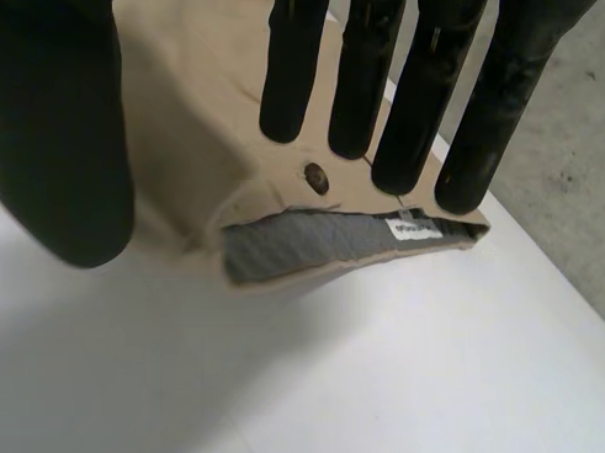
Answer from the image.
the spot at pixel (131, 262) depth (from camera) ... 31.4 centimeters.
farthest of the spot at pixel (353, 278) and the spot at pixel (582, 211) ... The spot at pixel (582, 211).
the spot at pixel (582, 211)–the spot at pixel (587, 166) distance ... 5.2 centimeters.
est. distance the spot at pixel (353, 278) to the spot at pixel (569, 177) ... 33.3 centimeters.
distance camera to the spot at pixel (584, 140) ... 56.1 centimeters.
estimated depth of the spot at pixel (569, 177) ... 57.4 centimeters.
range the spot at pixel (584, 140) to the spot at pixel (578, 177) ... 4.3 centimeters.
